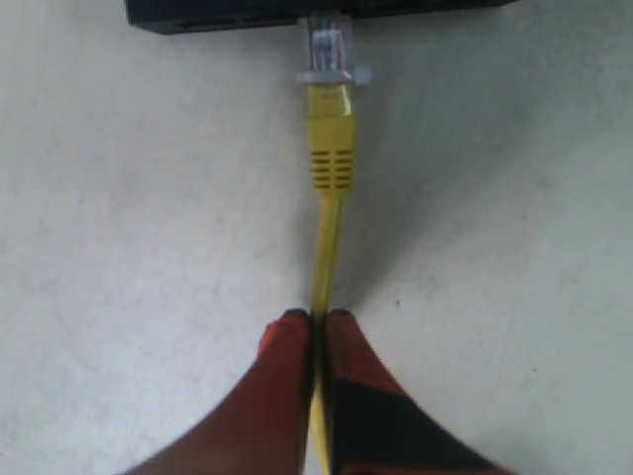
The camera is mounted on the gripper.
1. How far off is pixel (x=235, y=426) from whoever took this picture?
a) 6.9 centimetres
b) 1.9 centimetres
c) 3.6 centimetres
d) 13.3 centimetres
a)
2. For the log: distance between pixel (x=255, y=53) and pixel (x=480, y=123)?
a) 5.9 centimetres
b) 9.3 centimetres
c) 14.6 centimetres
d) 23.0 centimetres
a)
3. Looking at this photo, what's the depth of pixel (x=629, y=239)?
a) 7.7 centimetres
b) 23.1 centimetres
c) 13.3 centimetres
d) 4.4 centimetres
c)
